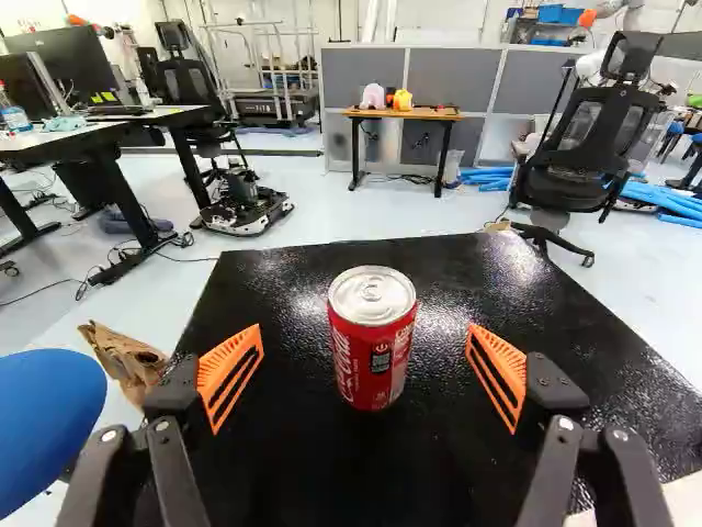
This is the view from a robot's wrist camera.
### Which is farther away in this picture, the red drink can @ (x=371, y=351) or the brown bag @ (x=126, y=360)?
The brown bag

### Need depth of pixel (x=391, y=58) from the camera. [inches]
92.5 in

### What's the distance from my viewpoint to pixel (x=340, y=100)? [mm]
2631 mm

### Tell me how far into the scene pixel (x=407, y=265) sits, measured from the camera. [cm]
36.4 cm

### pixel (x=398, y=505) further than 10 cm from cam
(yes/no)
Yes

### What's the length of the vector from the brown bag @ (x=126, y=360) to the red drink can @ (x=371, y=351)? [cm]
104.6 cm

